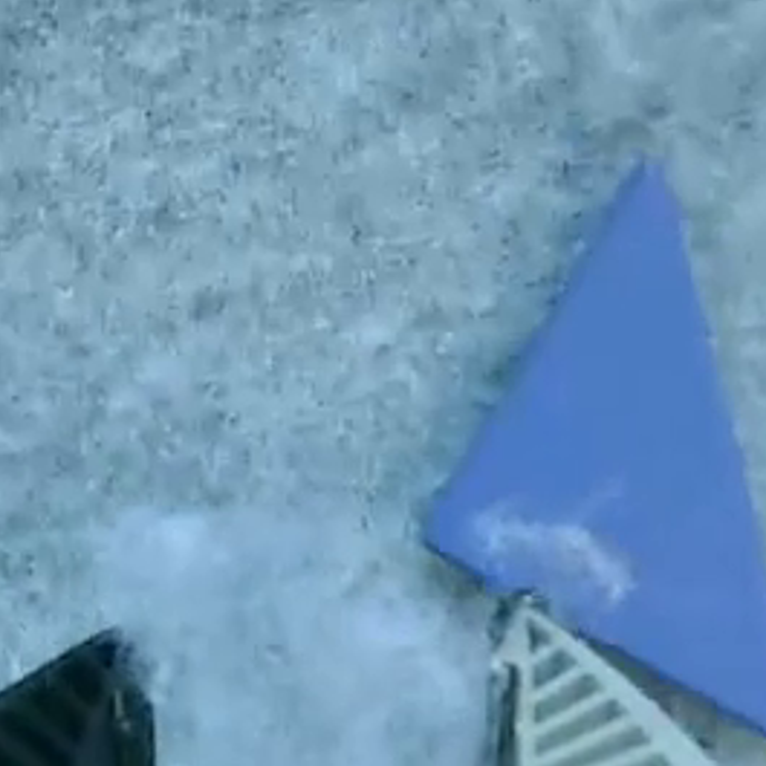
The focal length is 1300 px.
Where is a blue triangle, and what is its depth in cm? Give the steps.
Pixel: (620, 463)
Edges: (422, 536), (741, 452)
Span in the image = sqrt((741 - 422)^2 + (536 - 452)^2) = 330 px
Physical span: about 3.5 cm
Distance = focal length * physical span / span in the image = 1300 * 3.5 / 330 = 13.8 cm
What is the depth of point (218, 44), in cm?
14.8
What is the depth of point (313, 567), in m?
0.154
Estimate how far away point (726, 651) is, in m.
0.141
